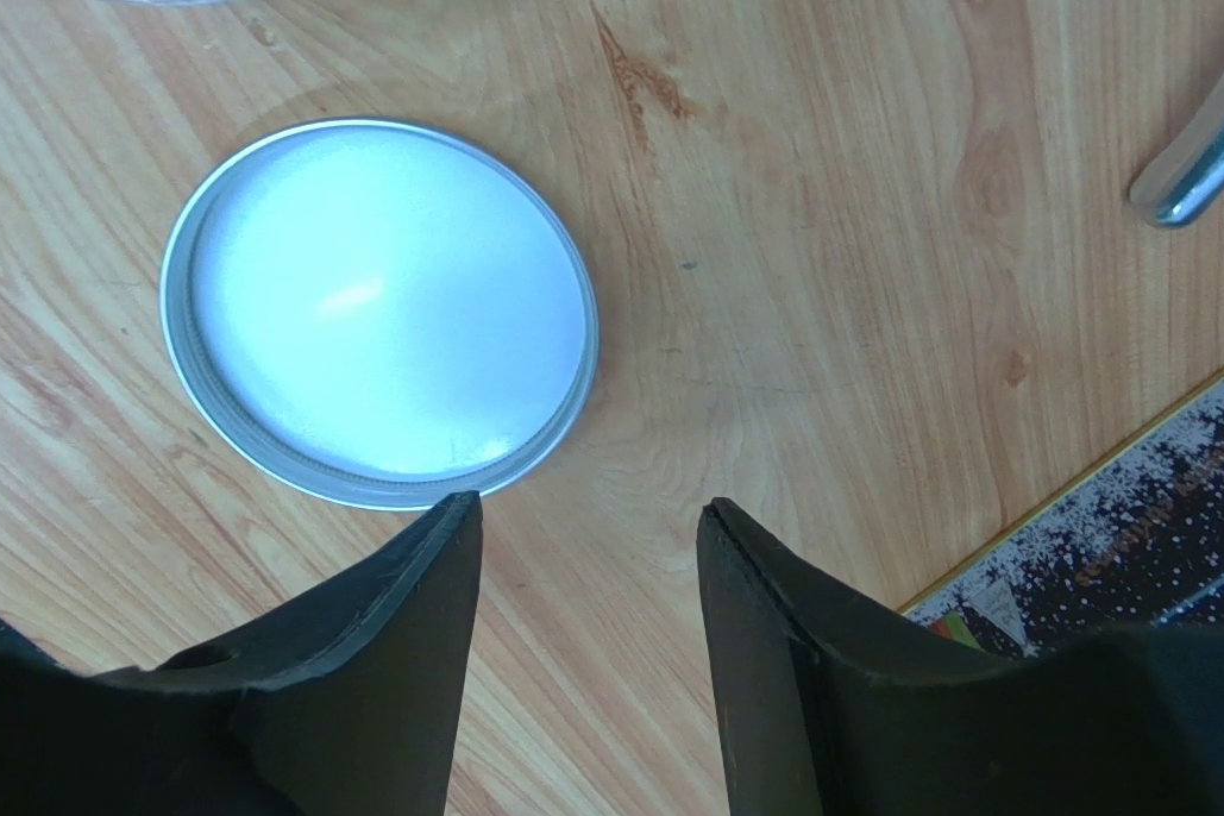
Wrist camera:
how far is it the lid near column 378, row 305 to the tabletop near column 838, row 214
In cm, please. 9.7 cm
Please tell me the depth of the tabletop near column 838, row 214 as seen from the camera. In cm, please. 15.9 cm
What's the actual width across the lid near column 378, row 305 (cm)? 8.7 cm
